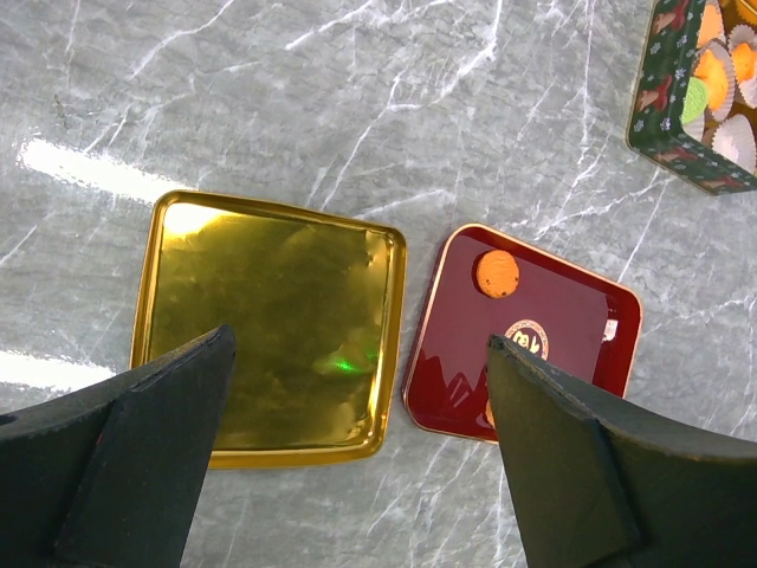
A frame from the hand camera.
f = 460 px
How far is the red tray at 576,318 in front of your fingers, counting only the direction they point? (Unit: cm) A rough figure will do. Approx. 18 cm.
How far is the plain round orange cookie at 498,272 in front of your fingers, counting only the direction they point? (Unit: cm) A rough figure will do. Approx. 18 cm.
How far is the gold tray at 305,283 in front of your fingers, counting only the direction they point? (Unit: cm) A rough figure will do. Approx. 13 cm.
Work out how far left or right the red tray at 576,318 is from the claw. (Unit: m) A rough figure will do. My estimate is 0.19 m right.
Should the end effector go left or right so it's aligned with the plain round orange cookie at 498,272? That's right.
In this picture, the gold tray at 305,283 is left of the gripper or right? That's left.
